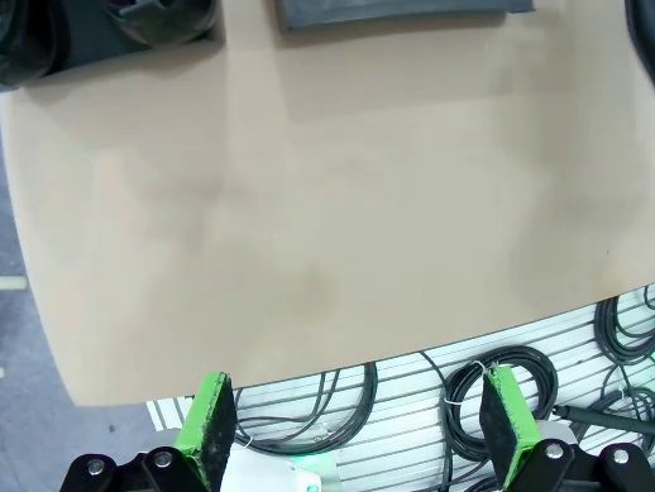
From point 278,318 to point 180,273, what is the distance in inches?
3.97

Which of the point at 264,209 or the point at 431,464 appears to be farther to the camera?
the point at 431,464

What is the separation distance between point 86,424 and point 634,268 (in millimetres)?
1617

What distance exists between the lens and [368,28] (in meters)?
0.385

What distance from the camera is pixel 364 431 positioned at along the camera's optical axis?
1.961 ft

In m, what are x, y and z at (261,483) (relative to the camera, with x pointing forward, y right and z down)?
(0.531, -0.088, 0.305)

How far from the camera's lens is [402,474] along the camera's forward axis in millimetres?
608

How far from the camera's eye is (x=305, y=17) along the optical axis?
324 millimetres

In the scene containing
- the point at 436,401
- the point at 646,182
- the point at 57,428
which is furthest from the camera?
the point at 57,428

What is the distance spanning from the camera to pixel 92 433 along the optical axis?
1.363 m

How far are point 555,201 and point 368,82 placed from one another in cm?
21.8

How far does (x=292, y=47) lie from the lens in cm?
38.5

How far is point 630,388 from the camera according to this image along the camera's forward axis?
604 millimetres

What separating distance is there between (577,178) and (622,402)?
1.465ft

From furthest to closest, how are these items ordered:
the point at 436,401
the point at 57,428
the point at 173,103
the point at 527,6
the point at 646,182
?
the point at 57,428, the point at 436,401, the point at 646,182, the point at 173,103, the point at 527,6

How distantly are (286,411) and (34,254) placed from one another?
373 millimetres

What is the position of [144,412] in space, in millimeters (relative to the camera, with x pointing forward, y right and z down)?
(1358, -606, 546)

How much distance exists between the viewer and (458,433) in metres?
0.584

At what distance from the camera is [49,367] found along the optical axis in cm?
131.9

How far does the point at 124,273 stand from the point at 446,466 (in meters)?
0.508

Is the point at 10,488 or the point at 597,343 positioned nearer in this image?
the point at 597,343

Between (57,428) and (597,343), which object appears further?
(57,428)

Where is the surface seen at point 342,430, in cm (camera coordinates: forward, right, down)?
(58.3, 1.8, 24.9)
